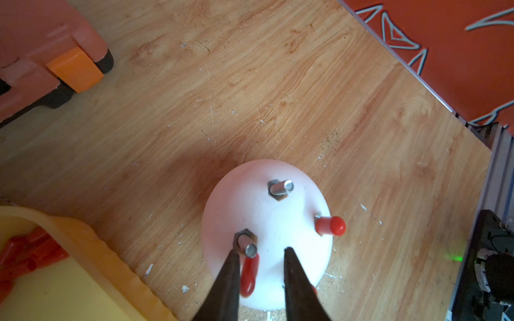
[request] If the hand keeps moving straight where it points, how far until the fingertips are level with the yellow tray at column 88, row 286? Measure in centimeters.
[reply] 4.0 cm.
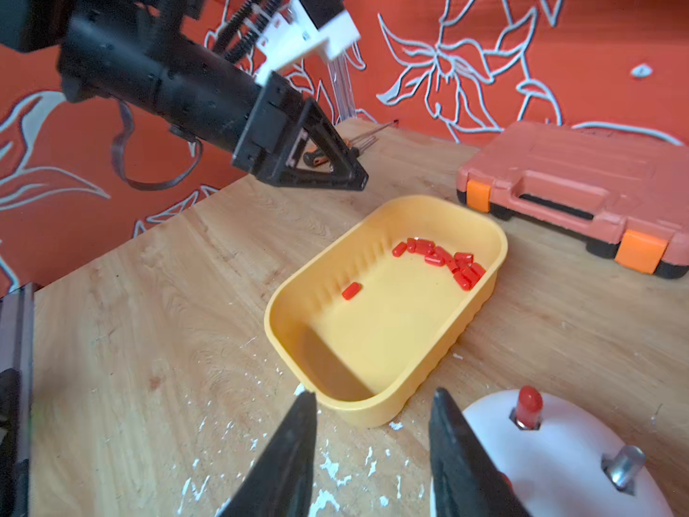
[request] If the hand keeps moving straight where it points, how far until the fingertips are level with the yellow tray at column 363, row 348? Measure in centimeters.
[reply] 18.7 cm.
